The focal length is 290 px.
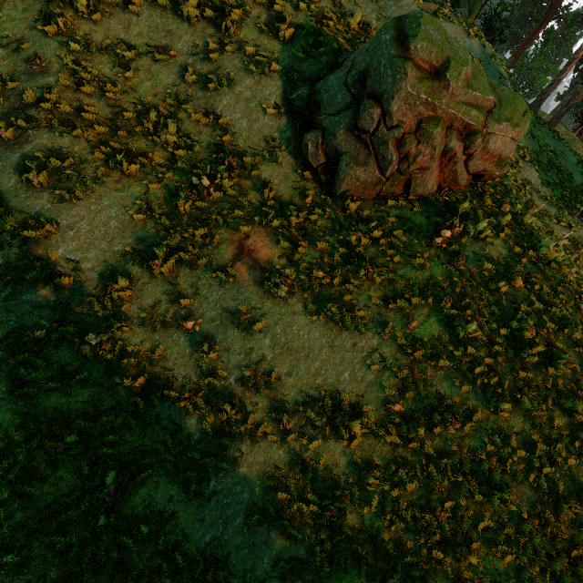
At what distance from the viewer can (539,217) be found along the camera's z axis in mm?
13289

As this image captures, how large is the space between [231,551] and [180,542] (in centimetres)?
105

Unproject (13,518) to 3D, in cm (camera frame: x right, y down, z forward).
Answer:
(-474, 387, 496)

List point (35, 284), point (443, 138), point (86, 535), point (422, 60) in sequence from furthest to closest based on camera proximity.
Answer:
point (443, 138)
point (422, 60)
point (35, 284)
point (86, 535)

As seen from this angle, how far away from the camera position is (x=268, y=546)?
605 cm

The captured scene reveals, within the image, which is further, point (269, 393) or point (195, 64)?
point (195, 64)

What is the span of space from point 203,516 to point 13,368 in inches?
184

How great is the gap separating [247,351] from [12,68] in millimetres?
8740

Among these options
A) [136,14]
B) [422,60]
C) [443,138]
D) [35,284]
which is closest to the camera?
[35,284]

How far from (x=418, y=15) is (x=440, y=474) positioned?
10.3 metres

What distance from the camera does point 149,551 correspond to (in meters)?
5.61

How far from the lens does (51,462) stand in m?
5.38

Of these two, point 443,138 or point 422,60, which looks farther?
point 443,138

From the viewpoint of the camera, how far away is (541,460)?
21.8ft

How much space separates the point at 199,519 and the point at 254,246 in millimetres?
5960

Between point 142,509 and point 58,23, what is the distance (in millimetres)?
11267

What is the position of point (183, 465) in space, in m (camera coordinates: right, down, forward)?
(-2.24, 3.62, 6.05)

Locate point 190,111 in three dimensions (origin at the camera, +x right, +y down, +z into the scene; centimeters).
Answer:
(-269, -481, 779)

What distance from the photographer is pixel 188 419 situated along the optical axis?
6.30 meters

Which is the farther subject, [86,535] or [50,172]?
[50,172]

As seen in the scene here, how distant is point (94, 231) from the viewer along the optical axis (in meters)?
6.55

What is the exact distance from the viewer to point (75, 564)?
16.8 ft

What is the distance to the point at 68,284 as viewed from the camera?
6.15 metres
